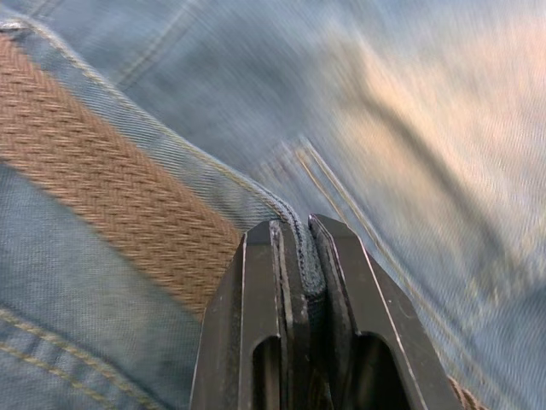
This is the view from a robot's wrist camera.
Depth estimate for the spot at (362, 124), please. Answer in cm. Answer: 12.9 centimeters
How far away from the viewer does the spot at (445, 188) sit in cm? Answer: 11.6 centimeters
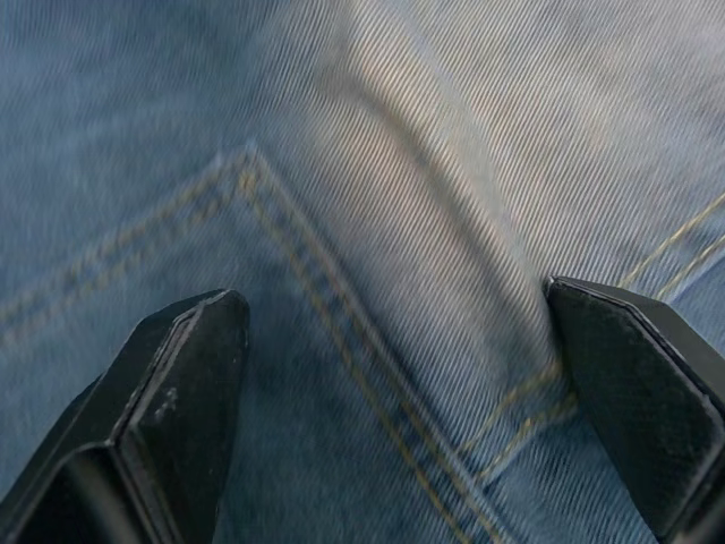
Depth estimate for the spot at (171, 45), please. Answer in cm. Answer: 11.0 centimeters
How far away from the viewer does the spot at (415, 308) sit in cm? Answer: 9.1 centimeters
